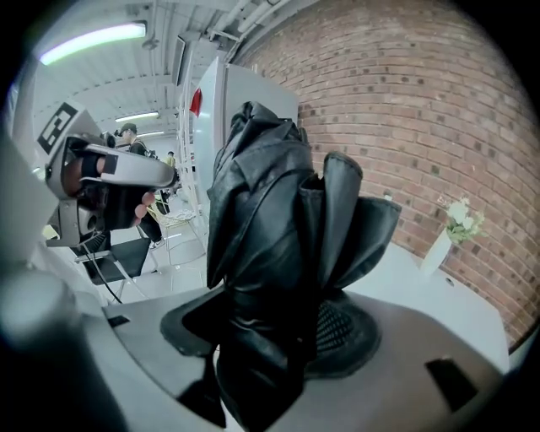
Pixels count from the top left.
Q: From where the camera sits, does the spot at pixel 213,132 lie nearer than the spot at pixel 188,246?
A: yep
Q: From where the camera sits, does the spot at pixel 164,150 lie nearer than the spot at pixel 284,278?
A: nope
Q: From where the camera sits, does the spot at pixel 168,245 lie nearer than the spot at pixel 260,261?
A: nope
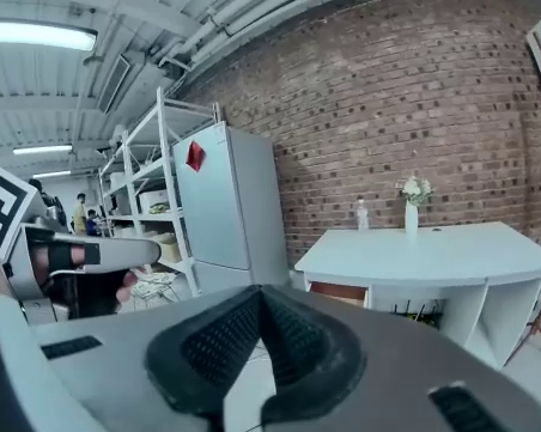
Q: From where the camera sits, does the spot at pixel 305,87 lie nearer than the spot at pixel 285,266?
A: yep
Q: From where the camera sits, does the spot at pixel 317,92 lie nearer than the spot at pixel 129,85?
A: yep
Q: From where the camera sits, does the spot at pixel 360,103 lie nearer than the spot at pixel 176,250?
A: yep
